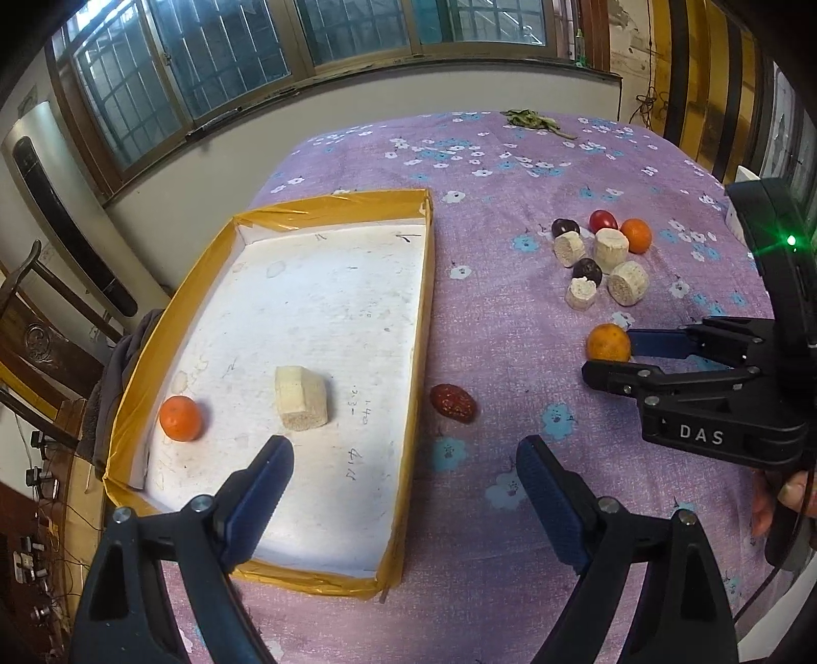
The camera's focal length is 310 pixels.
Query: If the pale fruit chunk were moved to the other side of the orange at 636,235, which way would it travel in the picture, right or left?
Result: right
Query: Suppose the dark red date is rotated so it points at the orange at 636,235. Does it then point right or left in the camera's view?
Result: right
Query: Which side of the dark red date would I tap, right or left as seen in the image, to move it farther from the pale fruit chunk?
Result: left
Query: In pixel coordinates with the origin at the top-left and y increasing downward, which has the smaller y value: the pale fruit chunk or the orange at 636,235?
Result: the orange
